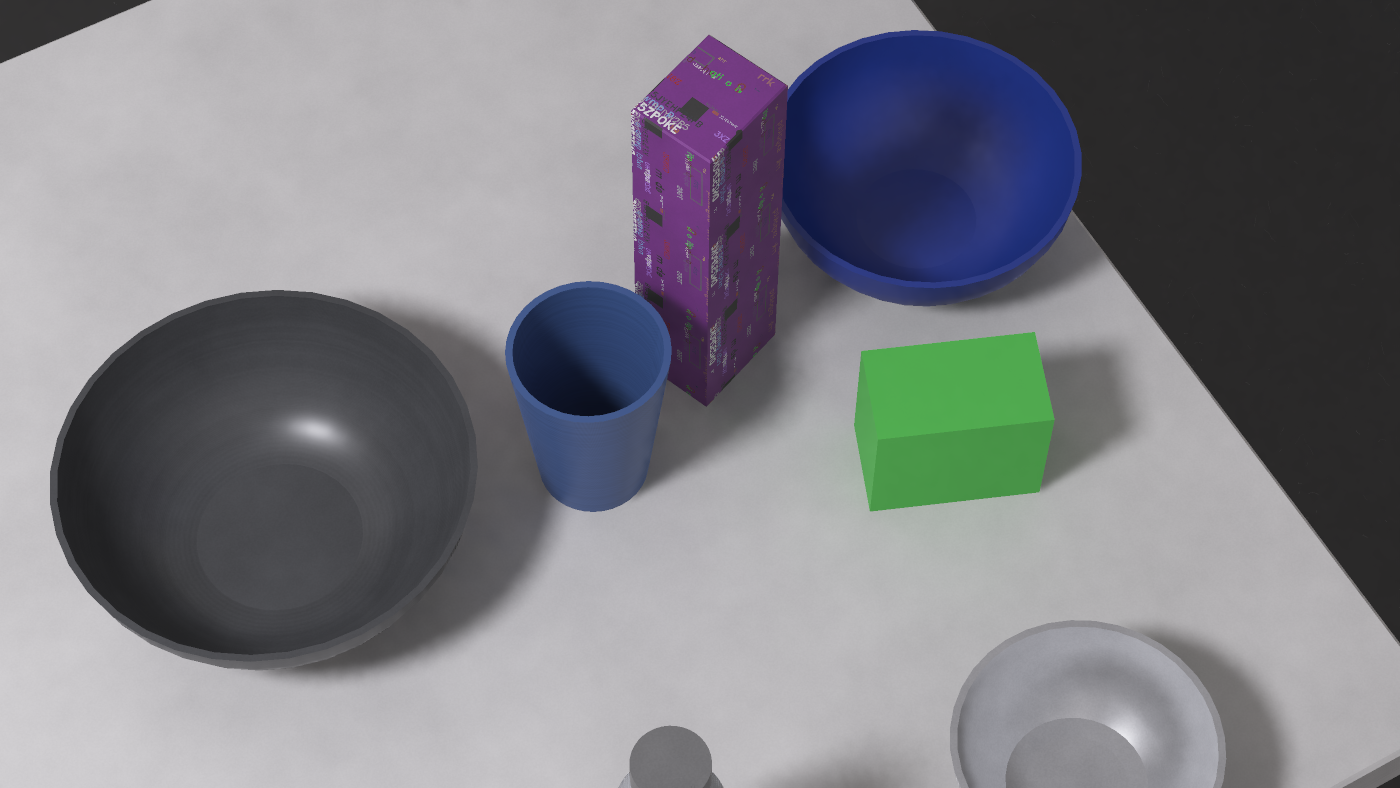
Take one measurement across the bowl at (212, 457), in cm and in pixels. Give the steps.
Actual size ~ 17.5 cm
Edge pixels: (73, 402), (452, 553)
Apparent size = sqrt((452 - 73)**2 + (553 - 402)**2) = 408 px
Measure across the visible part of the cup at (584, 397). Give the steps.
Actual size ~ 6.2 cm
Edge pixels: (522, 417), (668, 371)
Apparent size = sqrt((668 - 522)**2 + (417 - 371)**2) = 153 px
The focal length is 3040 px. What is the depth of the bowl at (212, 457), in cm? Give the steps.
Depth = focal length * actual size / apparent size = 3040 * 17.5 / 408 = 130.4 cm
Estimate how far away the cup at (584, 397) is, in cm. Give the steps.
Depth = focal length * actual size / apparent size = 3040 * 6.2 / 153 = 123.2 cm
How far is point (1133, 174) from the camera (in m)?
2.421
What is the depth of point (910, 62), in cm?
138.5
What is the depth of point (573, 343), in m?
1.282
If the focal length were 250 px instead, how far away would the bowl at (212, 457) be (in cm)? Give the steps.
Depth = focal length * actual size / apparent size = 250 * 17.5 / 408 = 10.7 cm
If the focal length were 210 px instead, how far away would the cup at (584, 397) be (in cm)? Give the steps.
Depth = focal length * actual size / apparent size = 210 * 6.2 / 153 = 8.5 cm
